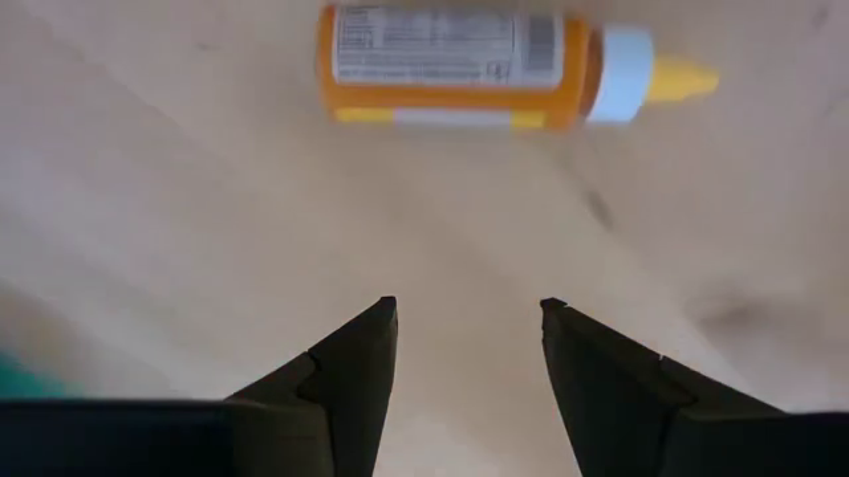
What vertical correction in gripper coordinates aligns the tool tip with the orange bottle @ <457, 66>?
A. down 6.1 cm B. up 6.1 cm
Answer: B.
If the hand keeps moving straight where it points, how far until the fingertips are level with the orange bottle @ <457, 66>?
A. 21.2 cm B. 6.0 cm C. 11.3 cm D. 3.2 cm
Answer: D.
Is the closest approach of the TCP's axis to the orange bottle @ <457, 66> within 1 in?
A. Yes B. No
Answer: B.
